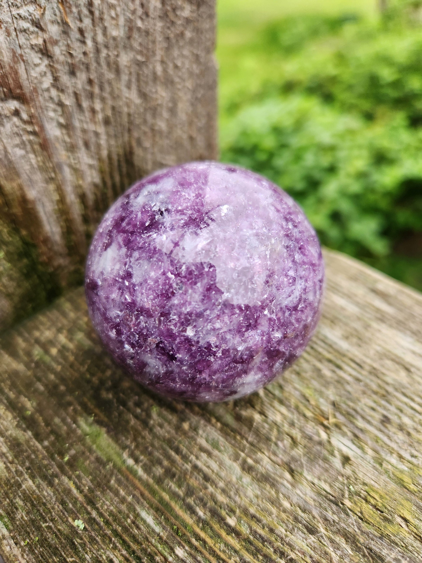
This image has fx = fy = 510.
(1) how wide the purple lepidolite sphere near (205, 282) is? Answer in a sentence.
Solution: It's about 6.0 cm across.
